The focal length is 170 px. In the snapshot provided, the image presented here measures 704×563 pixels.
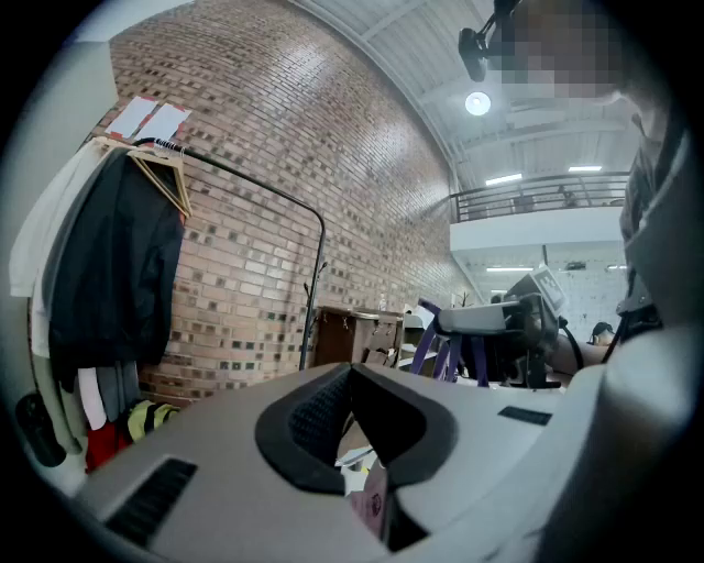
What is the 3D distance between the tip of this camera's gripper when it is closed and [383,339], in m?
0.86

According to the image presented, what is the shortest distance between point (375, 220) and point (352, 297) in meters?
0.78

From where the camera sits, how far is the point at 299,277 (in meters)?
1.03

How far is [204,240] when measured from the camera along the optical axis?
2.125 feet

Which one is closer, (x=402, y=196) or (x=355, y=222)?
(x=355, y=222)

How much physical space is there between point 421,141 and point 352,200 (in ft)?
9.03

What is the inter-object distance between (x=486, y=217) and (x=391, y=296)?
3611 millimetres

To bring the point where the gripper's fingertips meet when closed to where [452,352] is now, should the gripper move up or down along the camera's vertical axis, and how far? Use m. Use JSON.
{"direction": "down", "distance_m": 0.031}

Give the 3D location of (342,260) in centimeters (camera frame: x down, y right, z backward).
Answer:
(-16.6, -8.2, -126.9)

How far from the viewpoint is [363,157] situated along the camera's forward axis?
1411 millimetres

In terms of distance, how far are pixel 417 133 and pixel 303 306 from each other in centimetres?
365.7

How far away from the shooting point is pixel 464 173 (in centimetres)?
390.1

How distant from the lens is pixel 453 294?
12.203 ft

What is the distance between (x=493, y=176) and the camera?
11.533ft

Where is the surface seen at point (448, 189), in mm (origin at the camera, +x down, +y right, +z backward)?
(-2348, 2420, -3590)

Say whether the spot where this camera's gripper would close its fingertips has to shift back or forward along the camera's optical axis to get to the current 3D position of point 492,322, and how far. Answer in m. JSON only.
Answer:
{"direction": "forward", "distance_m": 0.036}

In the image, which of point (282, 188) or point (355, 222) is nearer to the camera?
point (282, 188)

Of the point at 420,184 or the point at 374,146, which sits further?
the point at 420,184

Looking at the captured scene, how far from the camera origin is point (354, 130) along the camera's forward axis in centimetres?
132.1

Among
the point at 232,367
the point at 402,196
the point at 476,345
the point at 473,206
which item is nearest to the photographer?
the point at 476,345

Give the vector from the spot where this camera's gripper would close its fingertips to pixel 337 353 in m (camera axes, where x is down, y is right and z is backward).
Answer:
(0.361, -0.100, -0.798)

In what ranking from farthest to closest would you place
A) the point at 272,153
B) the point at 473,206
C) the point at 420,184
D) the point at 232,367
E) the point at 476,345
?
the point at 473,206
the point at 420,184
the point at 272,153
the point at 232,367
the point at 476,345

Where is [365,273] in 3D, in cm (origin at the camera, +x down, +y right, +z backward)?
(-7.3, 11.0, -145.8)

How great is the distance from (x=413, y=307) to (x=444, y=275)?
1532mm

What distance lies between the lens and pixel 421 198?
91.99 inches

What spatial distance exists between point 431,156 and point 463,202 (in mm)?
1489

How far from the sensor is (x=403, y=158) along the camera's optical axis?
6.465 ft
